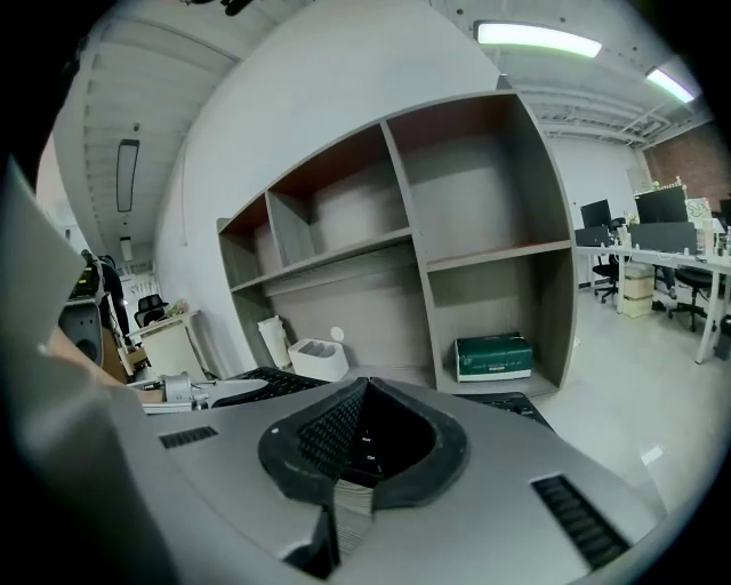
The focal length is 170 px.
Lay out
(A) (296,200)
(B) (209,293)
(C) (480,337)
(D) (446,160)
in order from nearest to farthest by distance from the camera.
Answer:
(D) (446,160), (C) (480,337), (A) (296,200), (B) (209,293)

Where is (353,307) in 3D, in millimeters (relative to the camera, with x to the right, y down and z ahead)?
(-41, 43, 478)

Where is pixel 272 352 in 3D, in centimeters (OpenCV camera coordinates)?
(-35.5, 22.2, 57.2)

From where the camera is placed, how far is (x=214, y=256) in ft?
2.50

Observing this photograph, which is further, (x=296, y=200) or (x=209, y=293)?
(x=209, y=293)

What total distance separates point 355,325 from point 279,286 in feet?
1.00

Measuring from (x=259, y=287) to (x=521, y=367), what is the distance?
81.8cm

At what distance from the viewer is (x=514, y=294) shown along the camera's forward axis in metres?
0.31

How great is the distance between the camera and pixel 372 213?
0.40 meters

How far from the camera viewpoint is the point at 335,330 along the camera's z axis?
1.716 feet

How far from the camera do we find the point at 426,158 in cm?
31.9

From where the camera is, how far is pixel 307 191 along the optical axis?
419mm

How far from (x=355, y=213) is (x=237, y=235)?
18.39 inches

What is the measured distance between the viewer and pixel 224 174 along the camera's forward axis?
605mm

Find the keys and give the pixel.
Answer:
(290,383)

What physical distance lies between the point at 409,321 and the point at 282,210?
1.402 ft

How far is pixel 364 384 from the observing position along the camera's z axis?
0.10 metres
